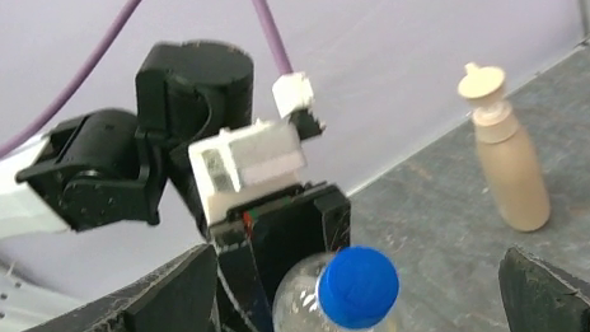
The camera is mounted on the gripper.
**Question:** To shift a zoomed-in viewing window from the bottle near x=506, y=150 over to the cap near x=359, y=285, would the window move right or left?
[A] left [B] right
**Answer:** [A]

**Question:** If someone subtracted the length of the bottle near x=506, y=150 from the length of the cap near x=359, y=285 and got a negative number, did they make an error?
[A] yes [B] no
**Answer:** [B]

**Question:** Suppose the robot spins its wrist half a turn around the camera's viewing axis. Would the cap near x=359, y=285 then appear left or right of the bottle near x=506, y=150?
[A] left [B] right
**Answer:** [B]

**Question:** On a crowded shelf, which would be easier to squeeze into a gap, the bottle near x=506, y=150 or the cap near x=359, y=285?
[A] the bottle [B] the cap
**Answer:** [B]

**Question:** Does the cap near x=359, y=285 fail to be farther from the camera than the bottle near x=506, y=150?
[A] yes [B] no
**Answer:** [A]

